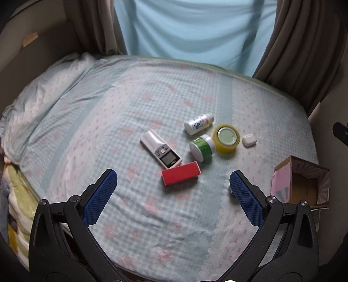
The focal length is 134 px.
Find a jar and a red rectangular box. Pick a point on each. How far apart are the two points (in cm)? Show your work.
Jar: at (202, 147), depth ≈ 37.4 cm
Red rectangular box: at (180, 173), depth ≈ 35.4 cm
Difference in the image plane ≈ 9.3 cm
Depth difference = 37.4 - 35.4 = 2.0 cm
Straight-line distance = √(difference in the image plane² + depth difference²) = √(9.3² + 2.0²) = 9.5 cm
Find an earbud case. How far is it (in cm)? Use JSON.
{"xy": [249, 140], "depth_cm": 43.9}
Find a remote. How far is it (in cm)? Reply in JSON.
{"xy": [160, 148], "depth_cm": 41.9}
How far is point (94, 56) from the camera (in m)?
0.802
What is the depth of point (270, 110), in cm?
54.4
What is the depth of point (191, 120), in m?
0.455
